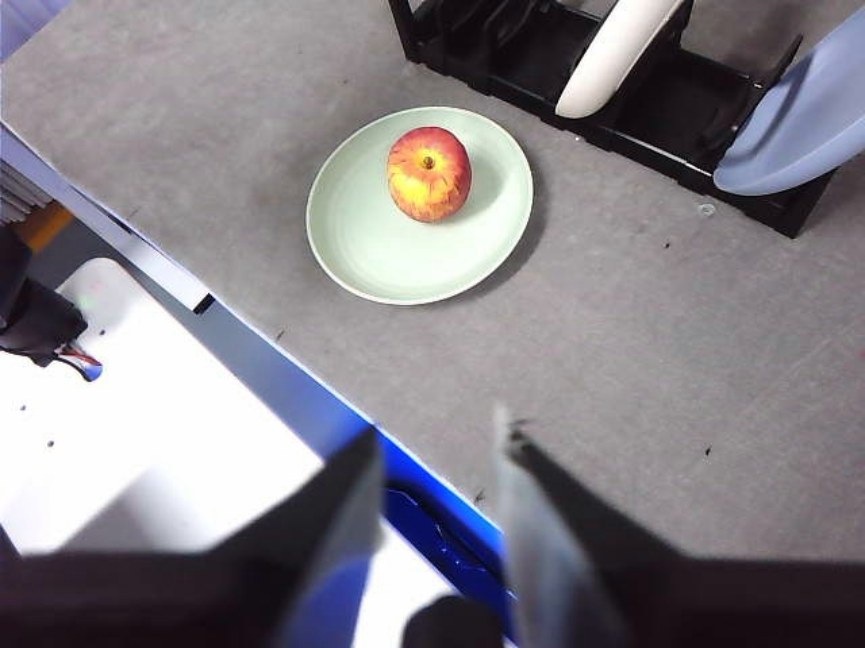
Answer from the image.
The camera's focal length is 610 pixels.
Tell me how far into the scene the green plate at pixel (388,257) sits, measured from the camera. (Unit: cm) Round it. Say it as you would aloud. fifty-two centimetres
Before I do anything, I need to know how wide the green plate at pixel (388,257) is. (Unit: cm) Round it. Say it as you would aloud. twenty centimetres
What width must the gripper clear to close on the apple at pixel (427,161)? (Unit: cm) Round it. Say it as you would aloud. seven centimetres
